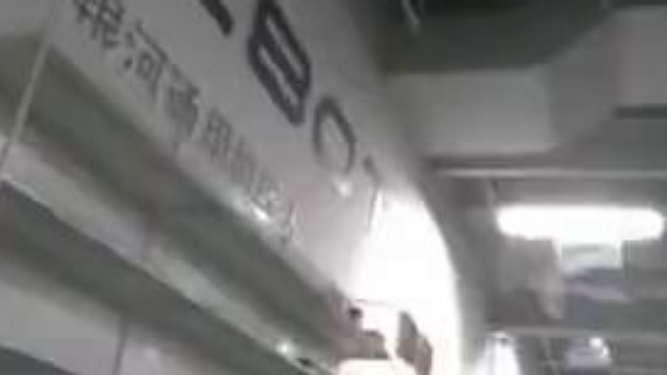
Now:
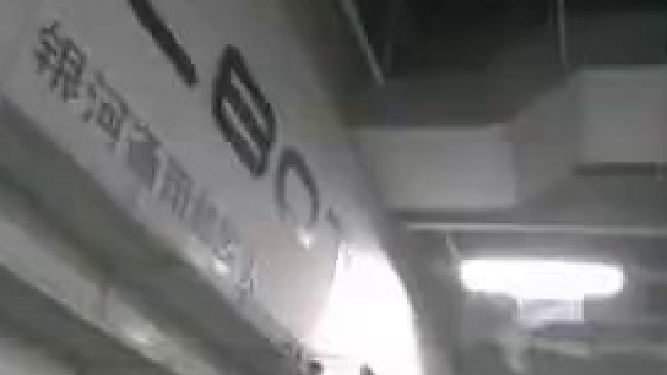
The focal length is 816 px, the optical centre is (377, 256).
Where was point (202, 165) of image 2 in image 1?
[240, 112]
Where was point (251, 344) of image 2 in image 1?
[292, 290]
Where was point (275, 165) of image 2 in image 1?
[312, 111]
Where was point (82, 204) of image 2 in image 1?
[126, 151]
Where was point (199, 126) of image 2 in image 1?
[236, 72]
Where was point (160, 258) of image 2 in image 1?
[203, 204]
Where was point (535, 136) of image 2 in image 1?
[574, 78]
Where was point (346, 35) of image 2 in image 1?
out of view
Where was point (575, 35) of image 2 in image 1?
out of view
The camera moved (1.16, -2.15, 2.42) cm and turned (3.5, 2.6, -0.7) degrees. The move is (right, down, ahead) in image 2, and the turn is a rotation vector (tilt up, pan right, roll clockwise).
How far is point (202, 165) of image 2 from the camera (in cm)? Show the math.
In image 1: (240, 112)
Lens distortion: small
Corrected for the turn = (240, 112) rotated by (-3.5, -2.6, 0.7) degrees = (204, 160)
Parallax in y = 160 - 165 = -5 px, too small to triangulate
Depth by eye ≈ 362.5 cm
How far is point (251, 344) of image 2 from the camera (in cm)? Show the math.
In image 1: (292, 290)
Lens distortion: small
Corrected for the turn = (292, 290) rotated by (-3.5, -2.6, 0.7) degrees = (253, 339)
Parallax in y = 339 - 344 = -5 px, too small to triangulate
Depth by eye ≈ 362.1 cm
